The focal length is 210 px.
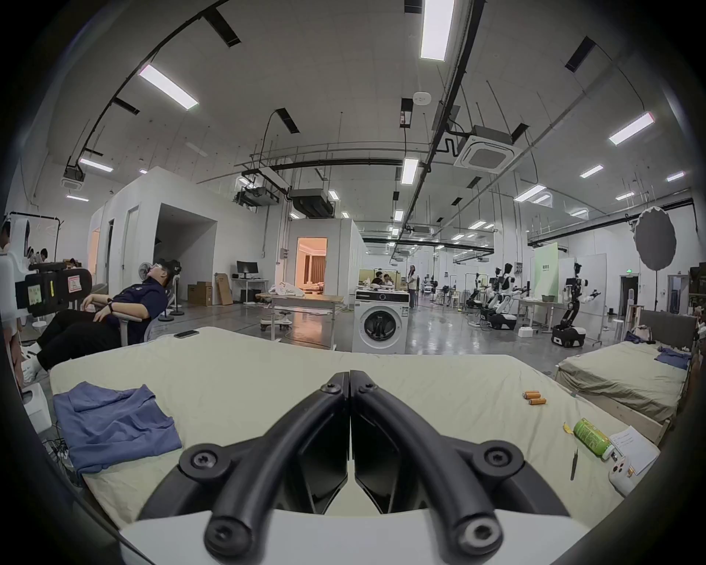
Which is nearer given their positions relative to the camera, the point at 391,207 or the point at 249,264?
the point at 249,264

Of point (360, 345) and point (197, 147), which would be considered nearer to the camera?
point (360, 345)

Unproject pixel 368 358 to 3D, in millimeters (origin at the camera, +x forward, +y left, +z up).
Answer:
(1014, -78, -385)

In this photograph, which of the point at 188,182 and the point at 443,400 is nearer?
the point at 443,400

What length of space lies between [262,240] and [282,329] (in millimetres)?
4515

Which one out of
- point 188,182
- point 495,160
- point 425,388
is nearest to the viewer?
point 425,388

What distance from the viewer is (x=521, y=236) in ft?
18.552

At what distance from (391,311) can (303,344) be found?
4.577ft

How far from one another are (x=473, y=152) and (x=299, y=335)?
14.362ft

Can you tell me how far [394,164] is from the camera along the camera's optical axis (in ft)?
14.700

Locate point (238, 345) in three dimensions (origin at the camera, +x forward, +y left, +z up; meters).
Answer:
(0.989, 0.620, -0.338)

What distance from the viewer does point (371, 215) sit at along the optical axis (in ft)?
29.813

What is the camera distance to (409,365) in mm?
935

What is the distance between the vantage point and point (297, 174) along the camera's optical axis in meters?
7.036

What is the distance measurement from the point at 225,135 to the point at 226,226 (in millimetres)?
3196

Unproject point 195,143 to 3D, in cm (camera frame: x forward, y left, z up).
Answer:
(479.6, 552.1, 487.0)

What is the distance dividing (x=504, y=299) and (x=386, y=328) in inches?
144.79

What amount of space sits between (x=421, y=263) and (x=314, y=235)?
172.32 inches

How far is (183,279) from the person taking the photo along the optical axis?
16.474ft

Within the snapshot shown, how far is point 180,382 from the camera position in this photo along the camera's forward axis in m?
0.509

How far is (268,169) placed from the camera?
14.008ft

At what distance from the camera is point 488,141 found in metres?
2.404

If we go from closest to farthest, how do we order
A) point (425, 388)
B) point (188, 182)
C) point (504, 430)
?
point (504, 430) → point (425, 388) → point (188, 182)
